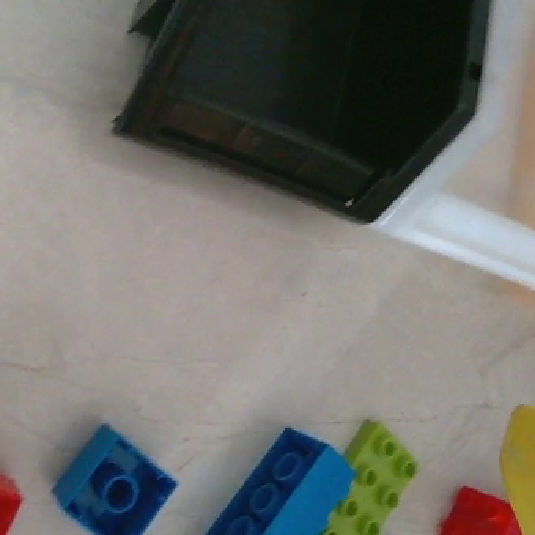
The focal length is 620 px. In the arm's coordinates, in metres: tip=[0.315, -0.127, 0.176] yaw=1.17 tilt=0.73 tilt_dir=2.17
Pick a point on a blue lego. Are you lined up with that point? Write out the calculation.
Blue lego: at (110, 488)
Spot straight below the gripper: (12, 354)
Gap right in the image: about 0.035 m
Gap up in the image: about -0.050 m
Image right, in the arm's axes = (cos(yaw), sin(yaw)) = (cos(1.17), sin(1.17)) = (0.390, 0.921)
Image up, in the arm's axes = (-sin(yaw), cos(yaw)) = (-0.921, 0.390)
Move = gap right * image right + gap up * image up = 0.035 * (0.390, 0.921) + (-0.050) * (-0.921, 0.390) = (0.060, 0.013) m
Goal = tip + move = (0.315, -0.127) + (0.060, 0.013) = (0.375, -0.114) m
Distance to move = sqrt(0.060^2 + 0.013^2) = 0.061 m
Lined up (within 0.02 m)? 0.061 >= 0.02, so no
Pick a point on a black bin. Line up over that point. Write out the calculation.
Black bin: at (317, 14)
Spot straight below the gripper: (12, 354)
Gap right in the image: about 0.138 m
Gap up in the image: about 0.156 m
Image right, in the arm's axes = (cos(yaw), sin(yaw)) = (cos(1.17), sin(1.17)) = (0.390, 0.921)
Image up, in the arm's axes = (-sin(yaw), cos(yaw)) = (-0.921, 0.390)
Move = gap right * image right + gap up * image up = 0.138 * (0.390, 0.921) + 0.156 * (-0.921, 0.390) = (-0.090, 0.188) m
Goal = tip + move = (0.315, -0.127) + (-0.090, 0.188) = (0.225, 0.061) m
Distance to move = sqrt((-0.090)^2 + 0.188^2) = 0.208 m
Lined up to begin with (within 0.02 m)? 0.208 >= 0.02, so no
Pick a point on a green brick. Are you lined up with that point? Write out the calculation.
Green brick: at (383, 464)
Spot straight below the gripper: (12, 354)
Gap right in the image: about 0.165 m
Gap up in the image: about -0.057 m
Image right, in the arm's axes = (cos(yaw), sin(yaw)) = (cos(1.17), sin(1.17)) = (0.390, 0.921)
Image up, in the arm's axes = (-sin(yaw), cos(yaw)) = (-0.921, 0.390)
Move = gap right * image right + gap up * image up = 0.165 * (0.390, 0.921) + (-0.057) * (-0.921, 0.390) = (0.117, 0.130) m
Goal = tip + move = (0.315, -0.127) + (0.117, 0.130) = (0.432, 0.003) m
Distance to move = sqrt(0.117^2 + 0.130^2) = 0.175 m
Lined up (within 0.02 m)? 0.175 >= 0.02, so no
